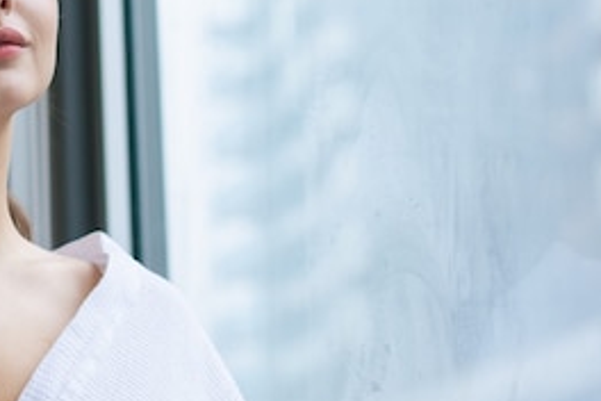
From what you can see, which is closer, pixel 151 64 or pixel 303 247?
pixel 303 247

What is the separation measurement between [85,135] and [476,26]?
37.3 inches

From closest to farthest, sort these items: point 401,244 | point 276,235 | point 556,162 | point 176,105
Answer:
point 556,162
point 401,244
point 276,235
point 176,105

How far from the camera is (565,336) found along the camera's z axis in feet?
4.48

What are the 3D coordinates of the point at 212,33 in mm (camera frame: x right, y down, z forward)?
(-105, -200, 2199)

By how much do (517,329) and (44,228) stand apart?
1051 millimetres

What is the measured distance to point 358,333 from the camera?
5.69 feet

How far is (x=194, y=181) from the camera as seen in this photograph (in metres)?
2.25

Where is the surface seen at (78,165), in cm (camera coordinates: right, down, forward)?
(-29, -5, 237)

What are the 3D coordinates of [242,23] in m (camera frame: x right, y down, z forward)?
(-0.07, -0.20, 2.09)

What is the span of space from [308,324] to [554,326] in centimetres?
51

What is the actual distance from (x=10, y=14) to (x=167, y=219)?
919 millimetres

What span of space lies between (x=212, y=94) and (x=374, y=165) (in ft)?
1.70

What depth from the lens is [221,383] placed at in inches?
60.7

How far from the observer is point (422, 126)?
63.6 inches

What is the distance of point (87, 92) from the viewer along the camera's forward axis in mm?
2382

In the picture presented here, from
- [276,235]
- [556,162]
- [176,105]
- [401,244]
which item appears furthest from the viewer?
[176,105]

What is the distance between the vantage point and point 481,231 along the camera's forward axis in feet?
4.93

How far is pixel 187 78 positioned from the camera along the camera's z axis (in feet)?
7.50

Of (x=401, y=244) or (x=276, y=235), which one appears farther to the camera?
(x=276, y=235)

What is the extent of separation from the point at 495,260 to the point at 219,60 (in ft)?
2.50

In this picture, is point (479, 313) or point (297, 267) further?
point (297, 267)

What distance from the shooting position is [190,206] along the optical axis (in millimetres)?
2259
